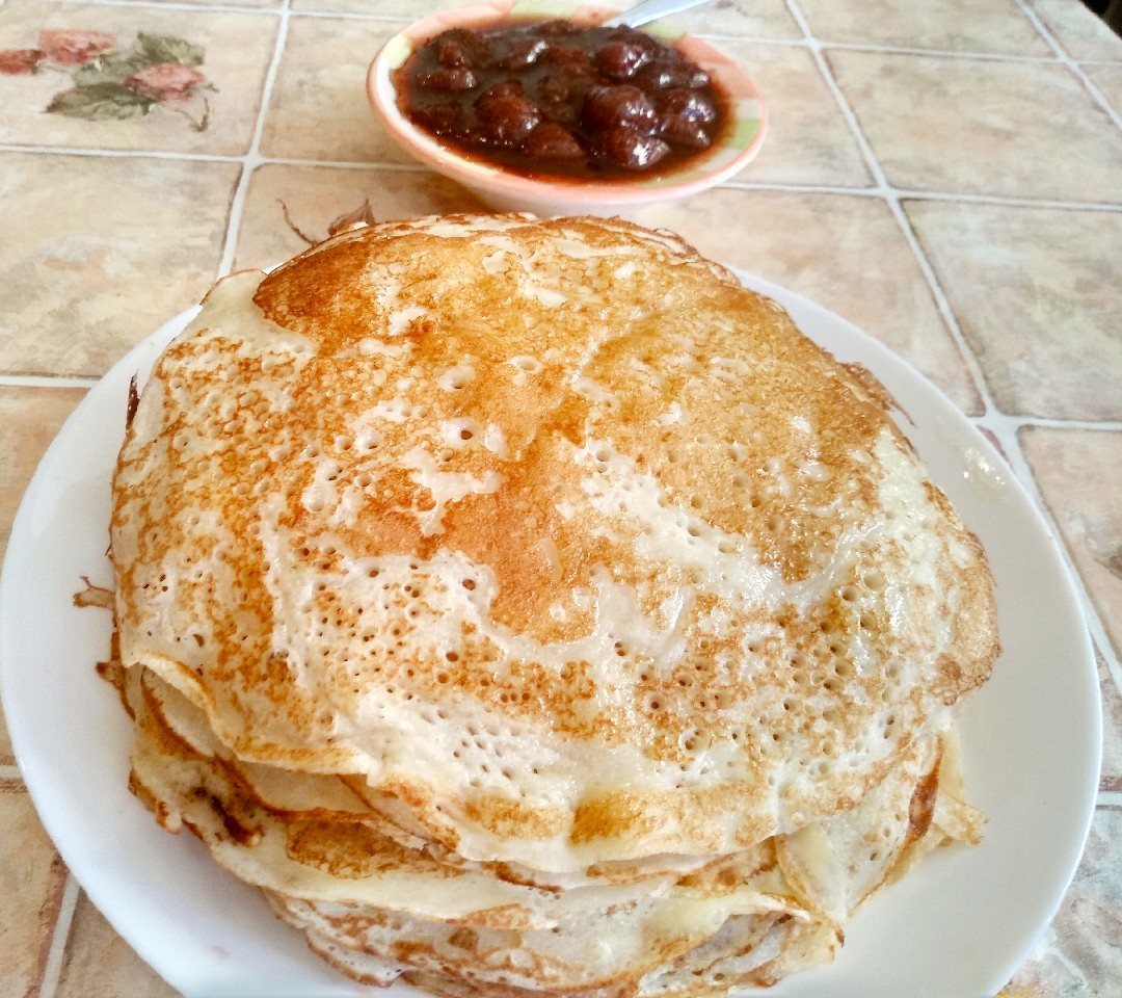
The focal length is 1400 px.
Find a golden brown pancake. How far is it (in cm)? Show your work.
Pixel: (535, 579)
Endpoints: (117, 472), (972, 687)
Size in the image = sqrt((972 - 117)**2 + (687 - 472)**2) = 882 px
Real size ~ 20.5 cm
Distance = focal length * real size / size in the image = 1400 * 20.5 / 882 = 32.5 cm
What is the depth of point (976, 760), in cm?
35.2
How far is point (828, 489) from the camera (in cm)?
34.1
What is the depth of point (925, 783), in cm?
33.8
